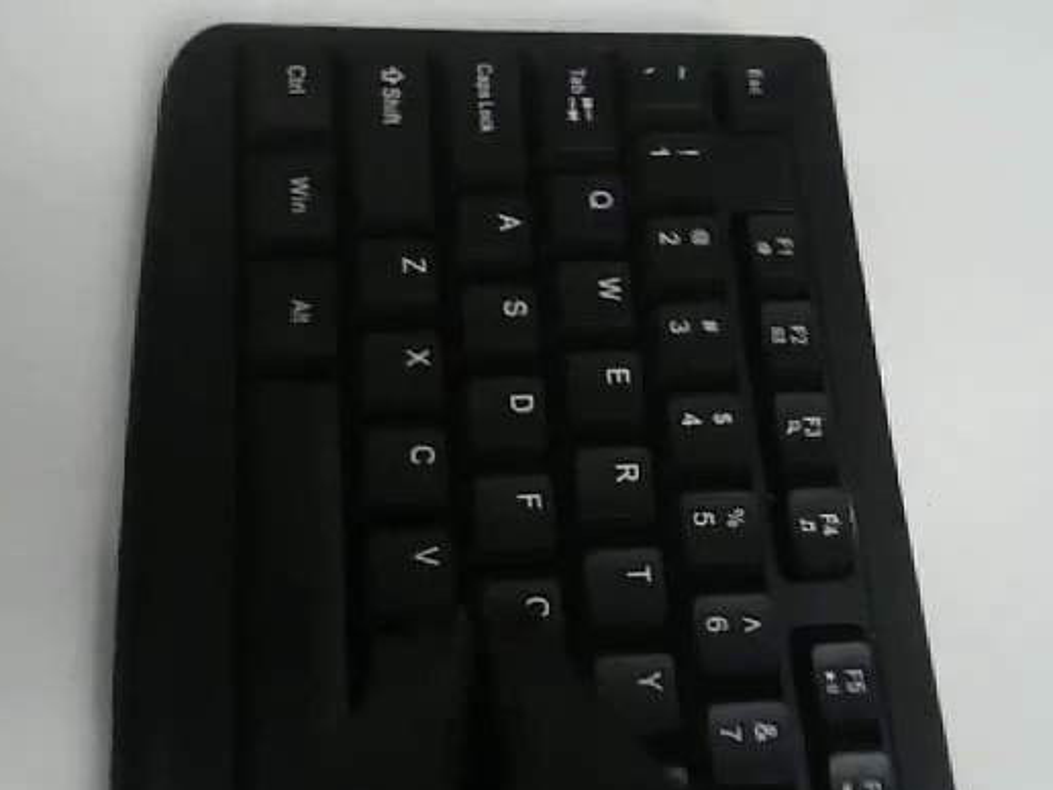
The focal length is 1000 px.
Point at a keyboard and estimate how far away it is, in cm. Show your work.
Location: (505, 331)
Edge pixels: (125, 488), (901, 507)
Apparent size = √((901 - 125)² + (507 - 488)²) = 776 px
Actual size ≈ 14.4 cm
Depth = focal length · actual size / apparent size = 1000 · 14.4 / 776 = 18.6 cm
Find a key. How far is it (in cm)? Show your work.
Location: (388, 86)
Edge pixels: (354, 146), (430, 142)
Apparent size = √((430 - 354)² + (146 - 142)²) = 76 px
Actual size ≈ 1.5 cm
Depth = focal length · actual size / apparent size = 1000 · 1.5 / 76 = 19.7 cm
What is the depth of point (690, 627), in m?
0.179
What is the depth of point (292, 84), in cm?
19.8
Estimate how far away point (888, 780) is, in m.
0.175
